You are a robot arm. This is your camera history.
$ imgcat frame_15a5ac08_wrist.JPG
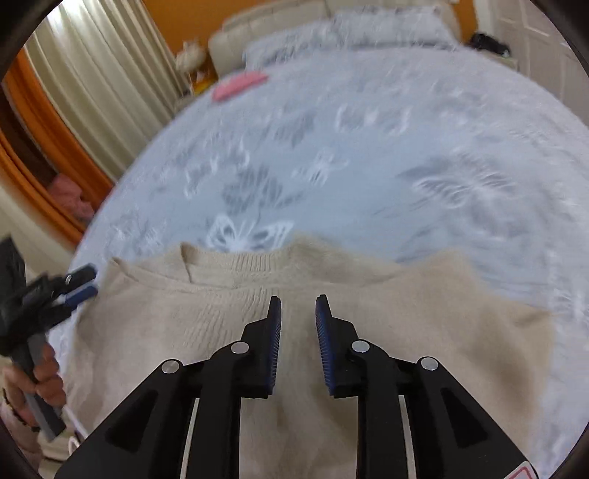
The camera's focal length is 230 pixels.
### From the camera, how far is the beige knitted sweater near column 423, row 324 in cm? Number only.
12.6

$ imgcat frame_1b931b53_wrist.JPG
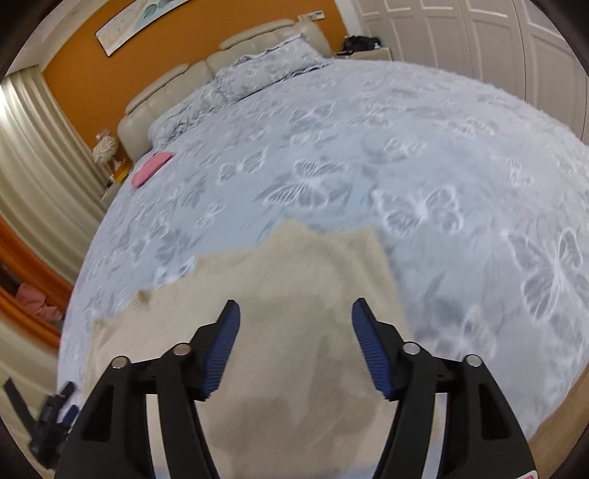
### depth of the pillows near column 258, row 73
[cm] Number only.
106.4

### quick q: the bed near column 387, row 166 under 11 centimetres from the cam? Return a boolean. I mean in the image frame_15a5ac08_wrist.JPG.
False

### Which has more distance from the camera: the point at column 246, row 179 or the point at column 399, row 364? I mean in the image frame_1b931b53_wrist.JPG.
point at column 246, row 179

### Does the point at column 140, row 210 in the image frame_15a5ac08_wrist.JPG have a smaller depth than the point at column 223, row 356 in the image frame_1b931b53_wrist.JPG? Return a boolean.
False

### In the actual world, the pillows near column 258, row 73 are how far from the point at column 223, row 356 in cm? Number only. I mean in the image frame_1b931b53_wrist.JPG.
147.9

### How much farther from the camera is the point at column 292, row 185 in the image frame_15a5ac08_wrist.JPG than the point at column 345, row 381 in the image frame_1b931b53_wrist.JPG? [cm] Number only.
11.9

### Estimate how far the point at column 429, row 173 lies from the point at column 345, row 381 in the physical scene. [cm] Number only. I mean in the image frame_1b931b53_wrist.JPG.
28.2

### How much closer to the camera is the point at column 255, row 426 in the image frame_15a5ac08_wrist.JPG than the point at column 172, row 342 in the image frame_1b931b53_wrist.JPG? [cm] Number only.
10.5

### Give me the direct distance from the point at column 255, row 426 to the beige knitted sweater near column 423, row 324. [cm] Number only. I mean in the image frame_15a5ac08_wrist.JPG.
13.1

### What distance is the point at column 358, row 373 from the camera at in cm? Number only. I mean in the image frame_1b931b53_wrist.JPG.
15.4

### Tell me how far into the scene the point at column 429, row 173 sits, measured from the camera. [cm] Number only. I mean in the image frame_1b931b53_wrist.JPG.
27.0

